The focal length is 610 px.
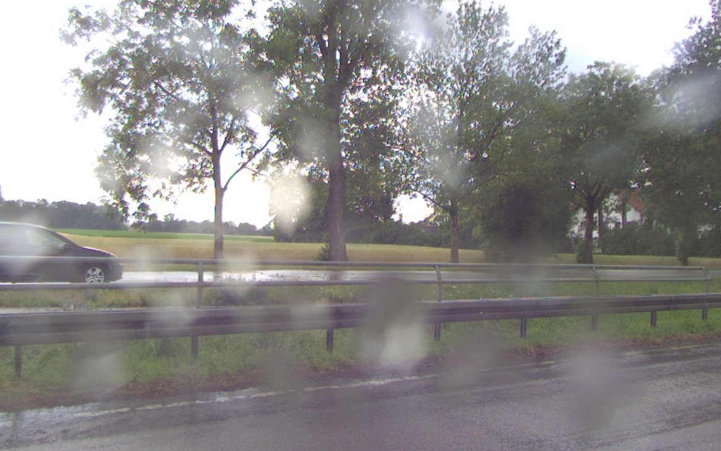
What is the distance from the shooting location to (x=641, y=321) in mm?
12624

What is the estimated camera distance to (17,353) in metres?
6.77

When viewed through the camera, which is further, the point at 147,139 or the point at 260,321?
the point at 147,139

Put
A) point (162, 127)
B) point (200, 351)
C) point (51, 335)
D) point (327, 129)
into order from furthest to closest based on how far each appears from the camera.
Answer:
point (327, 129), point (162, 127), point (200, 351), point (51, 335)

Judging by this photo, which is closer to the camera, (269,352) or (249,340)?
(269,352)

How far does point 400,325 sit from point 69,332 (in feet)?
18.8

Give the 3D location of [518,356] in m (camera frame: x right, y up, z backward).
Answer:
(2.28, -1.83, -9.09)

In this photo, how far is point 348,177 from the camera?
30.1m

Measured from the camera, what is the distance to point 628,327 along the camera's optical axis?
11.7m

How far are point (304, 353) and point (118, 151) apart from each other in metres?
16.0

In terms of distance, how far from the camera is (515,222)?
38.1 m

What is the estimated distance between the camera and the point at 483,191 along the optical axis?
39.3 metres

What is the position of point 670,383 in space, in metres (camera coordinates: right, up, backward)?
(3.52, -1.75, -7.30)

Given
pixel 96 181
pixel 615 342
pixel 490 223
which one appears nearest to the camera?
pixel 615 342

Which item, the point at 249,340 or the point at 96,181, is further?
the point at 96,181

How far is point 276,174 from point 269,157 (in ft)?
2.81

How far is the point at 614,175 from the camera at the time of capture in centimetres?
3754

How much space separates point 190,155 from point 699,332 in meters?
18.3

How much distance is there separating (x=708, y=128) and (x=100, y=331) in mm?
29714

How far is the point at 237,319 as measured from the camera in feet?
23.8

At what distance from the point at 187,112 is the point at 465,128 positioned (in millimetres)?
17207

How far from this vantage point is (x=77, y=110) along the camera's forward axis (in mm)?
22741

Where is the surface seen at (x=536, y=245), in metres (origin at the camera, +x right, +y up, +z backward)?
(10.75, -1.21, -38.96)
